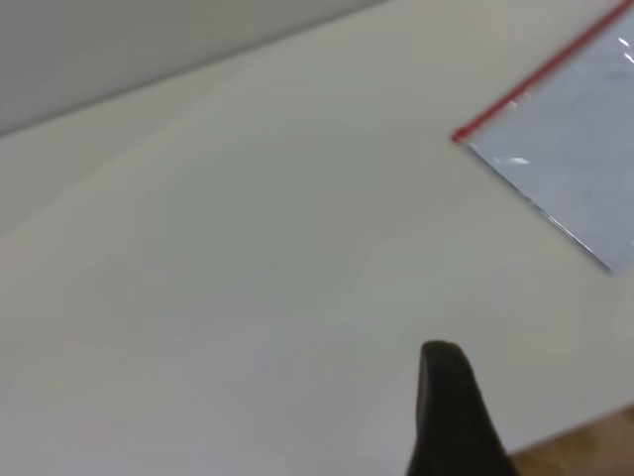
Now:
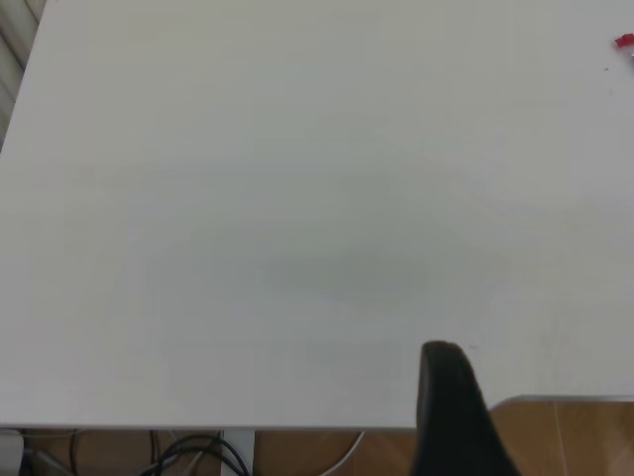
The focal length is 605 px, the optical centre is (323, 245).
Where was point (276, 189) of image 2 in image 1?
[224, 372]
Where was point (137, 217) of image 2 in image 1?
[119, 444]
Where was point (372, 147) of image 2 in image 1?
[288, 303]
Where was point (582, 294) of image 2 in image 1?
[489, 369]
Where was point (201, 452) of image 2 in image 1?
out of view
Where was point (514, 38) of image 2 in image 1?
[365, 163]
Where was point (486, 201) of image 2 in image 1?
[392, 317]
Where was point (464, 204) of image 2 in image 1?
[376, 327]
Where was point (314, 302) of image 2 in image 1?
[291, 461]
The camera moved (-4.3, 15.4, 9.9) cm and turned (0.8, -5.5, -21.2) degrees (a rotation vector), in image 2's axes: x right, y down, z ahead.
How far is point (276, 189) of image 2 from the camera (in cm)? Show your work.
Same point in image 1: (224, 372)
Lens distortion: small
Without the rotation = (224, 372) rotated by (-0.8, 5.5, 21.2) degrees = (241, 345)
Parallax in y = 345 - 189 = 156 px
Pixels from centre = 345 - 245 = 100 px
Depth = (focal length · move down - pixels from centre · move ahead) / parallax = (605 · 15.4 - 100 · 9.9) / 156 = (9317 - 990) / 156 = 8327 / 156 = 53.4 cm
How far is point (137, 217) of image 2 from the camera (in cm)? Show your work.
Same point in image 1: (119, 444)
Lens distortion: small
Without the rotation = (119, 444) rotated by (-0.8, 5.5, 21.2) degrees = (123, 372)
Parallax in y = 372 - 217 = 155 px
Pixels from centre = 372 - 245 = 127 px
Depth = (focal length · move down - pixels from centre · move ahead) / parallax = (605 · 15.4 - 127 · 9.9) / 155 = (9317 - 1257.3) / 155 = 8059.7 / 155 = 52.0 cm
